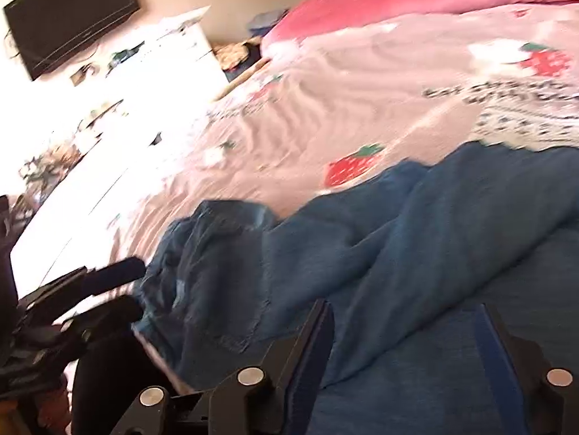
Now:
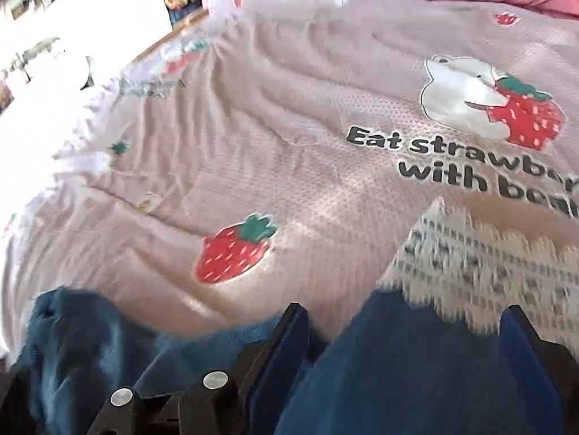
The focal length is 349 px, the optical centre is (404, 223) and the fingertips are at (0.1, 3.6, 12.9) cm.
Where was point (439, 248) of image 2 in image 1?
[499, 119]
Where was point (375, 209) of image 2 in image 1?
[453, 120]
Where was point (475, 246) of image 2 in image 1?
[523, 115]
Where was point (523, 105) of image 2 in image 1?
[543, 55]
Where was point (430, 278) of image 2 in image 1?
[497, 133]
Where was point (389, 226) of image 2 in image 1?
[463, 125]
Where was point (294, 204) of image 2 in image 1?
[395, 132]
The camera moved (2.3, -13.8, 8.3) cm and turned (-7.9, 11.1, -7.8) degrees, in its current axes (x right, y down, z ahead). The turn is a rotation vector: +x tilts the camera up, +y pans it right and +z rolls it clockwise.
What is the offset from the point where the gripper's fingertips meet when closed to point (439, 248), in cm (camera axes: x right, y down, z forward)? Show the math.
Same point in image 1: (499, 119)
Lens distortion: small
Corrected for the turn = (499, 119) rotated by (7.9, -11.1, 7.8) degrees = (449, 79)
Parallax in y = 79 - 248 = -169 px
Pixels from centre = 79 - 223 = -144 px
Depth = (focal length * move down - pixels from centre * move ahead) / parallax = (349 * (-13.8) - (-144) * 8.3) / (-169) = (-4816.2 - (-1195.2)) / (-169) = -3621 / (-169) = 21.4 cm
Right of the camera = (x - centre x) * depth / focal length = (439 - 404) * 21.4 / 349 = 2.1 cm
Down from the camera = (y - centre y) * depth / focal length = (248 - 223) * 21.4 / 349 = 1.5 cm
From the fingertips = (right, down, depth) - fingertips = (2.1, 1.5, 21.4) - (0.1, 3.6, 12.9) = (2.0, -2.1, 8.5) cm
Would the fingertips close on that exact spot? no
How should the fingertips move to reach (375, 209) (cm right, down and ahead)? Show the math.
Same point in image 1: (453, 120)
Lens distortion: small
Corrected for the turn = (453, 120) rotated by (7.9, -11.1, 7.8) degrees = (403, 70)
Parallax in y = 70 - 209 = -139 px
Pixels from centre = 70 - 223 = -153 px
Depth = (focal length * move down - pixels from centre * move ahead) / parallax = (349 * (-13.8) - (-153) * 8.3) / (-139) = (-4816.2 - (-1269.9)) / (-139) = -3546.3 / (-139) = 25.5 cm
Right of the camera = (x - centre x) * depth / focal length = (375 - 404) * 25.5 / 349 = -2.1 cm
Down from the camera = (y - centre y) * depth / focal length = (209 - 223) * 25.5 / 349 = -1.0 cm
From the fingertips = (right, down, depth) - fingertips = (-2.1, -1.0, 25.5) - (0.1, 3.6, 12.9) = (-2.2, -4.6, 12.6) cm
Would the fingertips close on that exact spot? no
